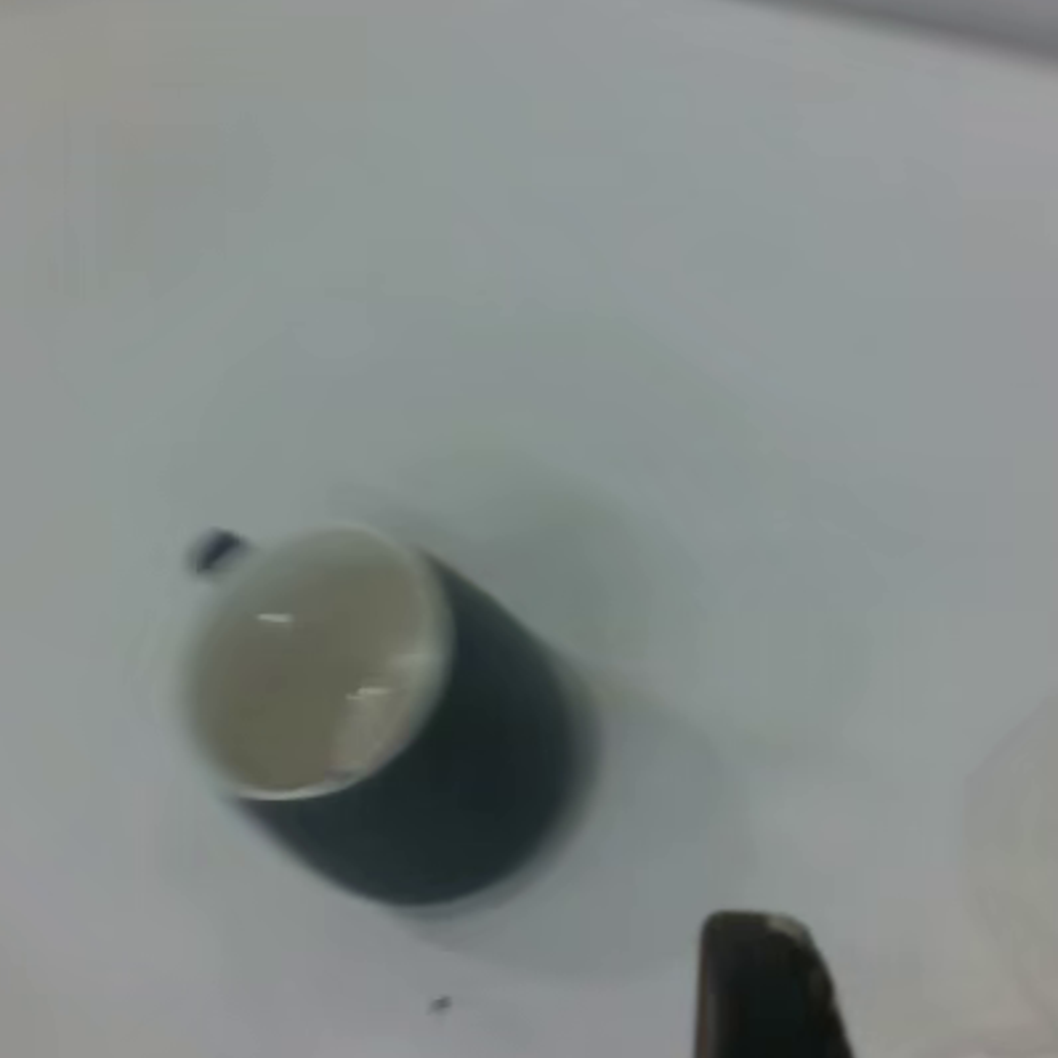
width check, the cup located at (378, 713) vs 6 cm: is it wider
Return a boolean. True
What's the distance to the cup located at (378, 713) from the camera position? 39.3 cm.
